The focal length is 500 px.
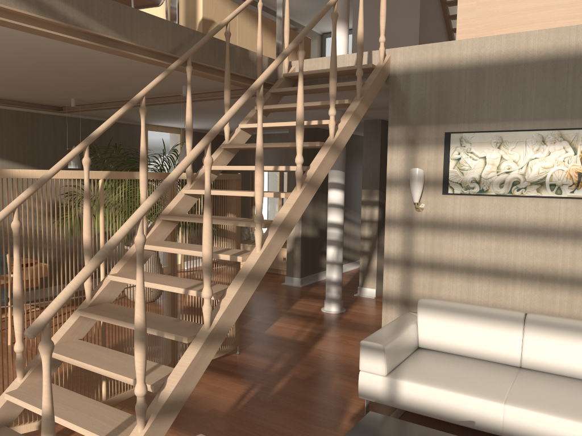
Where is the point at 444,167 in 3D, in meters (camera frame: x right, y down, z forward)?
(1.21, -0.40, 3.99)

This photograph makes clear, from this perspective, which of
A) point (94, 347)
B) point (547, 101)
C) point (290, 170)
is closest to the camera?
point (94, 347)

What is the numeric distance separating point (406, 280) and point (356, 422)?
1322mm

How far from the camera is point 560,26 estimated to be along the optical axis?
3.52 metres

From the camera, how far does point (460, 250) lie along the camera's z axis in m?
3.98

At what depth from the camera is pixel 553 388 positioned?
2990 millimetres

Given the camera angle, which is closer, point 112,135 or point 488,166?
point 488,166

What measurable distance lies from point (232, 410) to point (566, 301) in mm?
2495

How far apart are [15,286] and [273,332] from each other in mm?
3053

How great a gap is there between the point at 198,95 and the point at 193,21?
797 mm

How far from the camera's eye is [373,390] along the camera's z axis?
3.23 m

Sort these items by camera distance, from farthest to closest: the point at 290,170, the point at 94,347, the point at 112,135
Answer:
the point at 112,135 → the point at 290,170 → the point at 94,347

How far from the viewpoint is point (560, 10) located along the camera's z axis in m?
3.68

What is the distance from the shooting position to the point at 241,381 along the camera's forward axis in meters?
4.00

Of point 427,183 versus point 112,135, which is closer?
point 427,183

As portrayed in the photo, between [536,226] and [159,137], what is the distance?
606 centimetres

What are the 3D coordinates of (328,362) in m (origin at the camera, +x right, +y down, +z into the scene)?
(0.33, 1.27, 4.43)

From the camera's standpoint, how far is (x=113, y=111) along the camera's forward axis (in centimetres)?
631

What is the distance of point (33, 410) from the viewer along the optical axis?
7.95ft

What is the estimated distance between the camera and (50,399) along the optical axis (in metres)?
1.78

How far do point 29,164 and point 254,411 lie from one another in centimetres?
459

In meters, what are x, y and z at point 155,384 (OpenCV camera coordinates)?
(-0.62, 0.76, 2.29)

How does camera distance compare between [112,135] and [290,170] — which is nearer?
[290,170]
